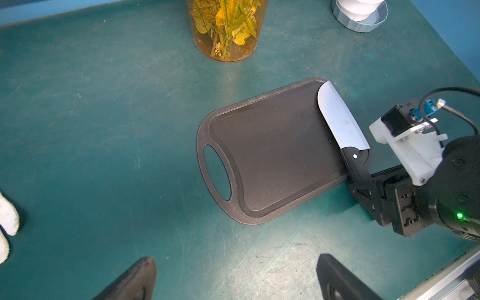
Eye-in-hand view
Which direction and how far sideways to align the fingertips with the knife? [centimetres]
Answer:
right 20.7 cm
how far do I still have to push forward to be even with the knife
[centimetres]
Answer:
23.9 cm
